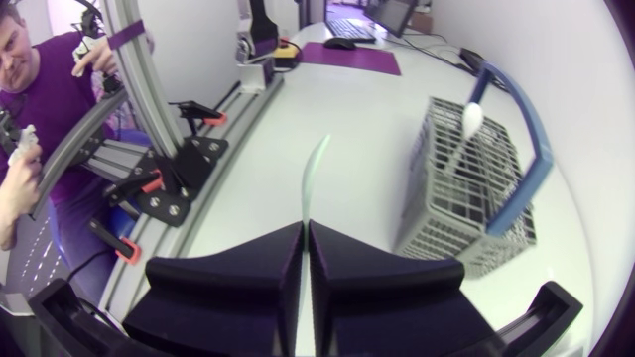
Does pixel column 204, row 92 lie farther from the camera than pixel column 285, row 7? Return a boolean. false
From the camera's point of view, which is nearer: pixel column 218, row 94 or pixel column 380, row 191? pixel column 380, row 191
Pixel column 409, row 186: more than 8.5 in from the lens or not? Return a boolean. true
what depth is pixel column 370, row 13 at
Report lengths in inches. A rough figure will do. 41
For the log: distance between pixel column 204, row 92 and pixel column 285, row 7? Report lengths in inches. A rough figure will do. 65
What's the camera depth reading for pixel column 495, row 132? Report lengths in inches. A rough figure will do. 10
